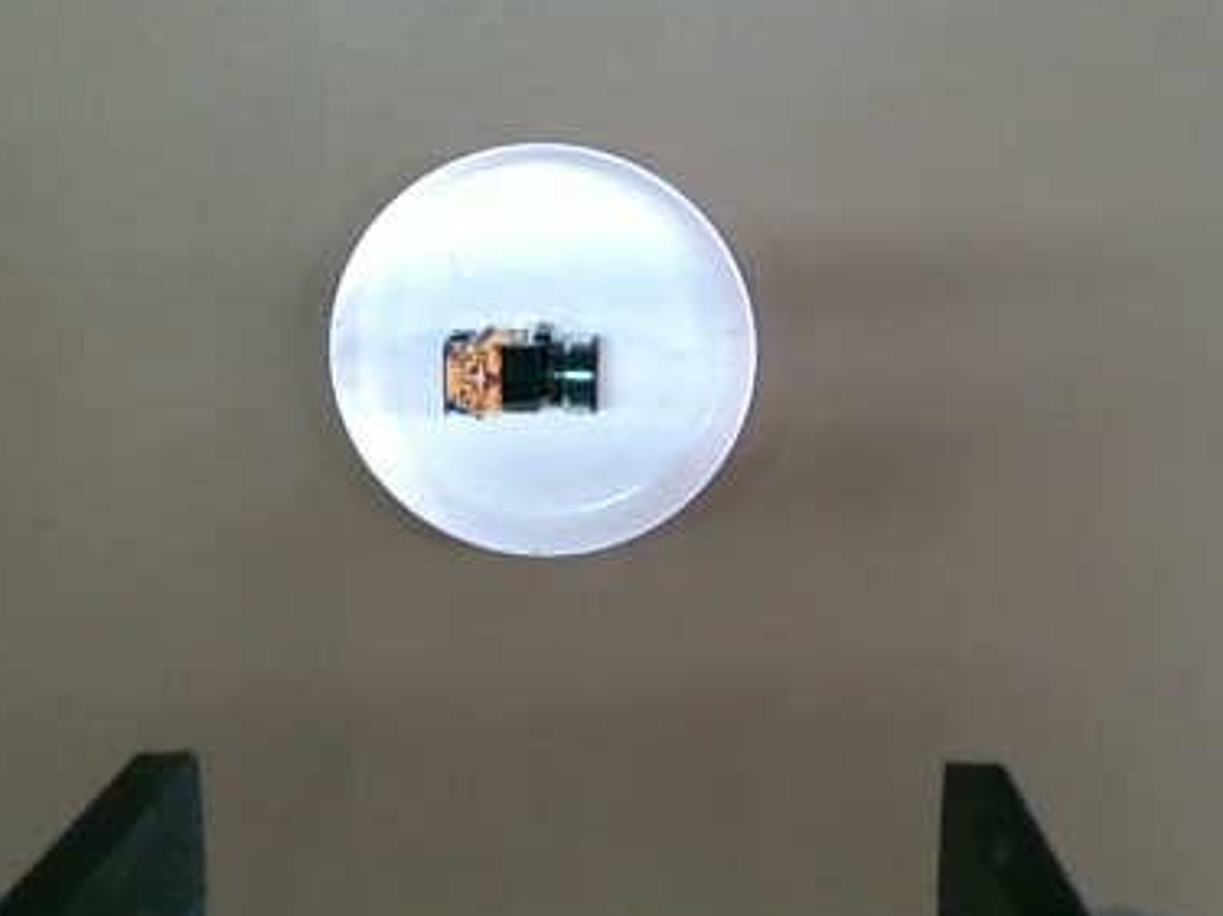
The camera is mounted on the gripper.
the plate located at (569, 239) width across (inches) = 7.2
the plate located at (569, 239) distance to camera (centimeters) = 55.6
